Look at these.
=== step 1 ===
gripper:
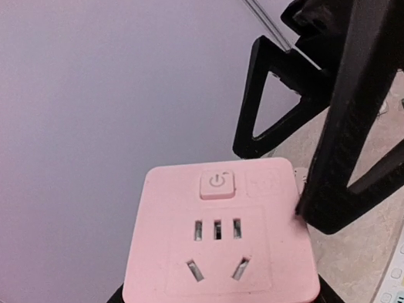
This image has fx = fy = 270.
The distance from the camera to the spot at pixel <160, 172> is 10.5 centimeters.
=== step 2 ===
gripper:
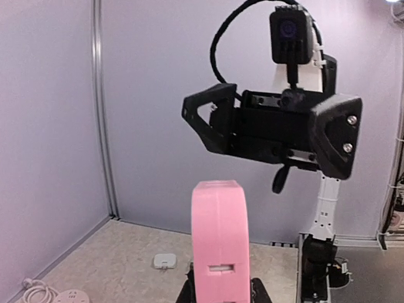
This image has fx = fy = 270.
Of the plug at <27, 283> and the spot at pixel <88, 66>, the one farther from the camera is the spot at pixel <88, 66>.
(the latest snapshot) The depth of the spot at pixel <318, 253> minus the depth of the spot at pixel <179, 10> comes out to -18.4 centimeters.
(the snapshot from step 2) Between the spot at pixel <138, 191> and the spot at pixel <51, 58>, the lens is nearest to the spot at pixel <51, 58>.
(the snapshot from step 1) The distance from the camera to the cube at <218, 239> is 8.2 centimeters.
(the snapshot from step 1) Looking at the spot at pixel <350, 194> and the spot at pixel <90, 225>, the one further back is the spot at pixel <90, 225>.
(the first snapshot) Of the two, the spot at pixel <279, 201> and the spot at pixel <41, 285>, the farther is the spot at pixel <41, 285>.
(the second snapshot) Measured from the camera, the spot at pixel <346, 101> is 19.3 centimeters away.
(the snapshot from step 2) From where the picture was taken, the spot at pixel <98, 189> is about 100.0 centimeters away.
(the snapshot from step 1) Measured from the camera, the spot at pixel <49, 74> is 57.0 centimeters away.
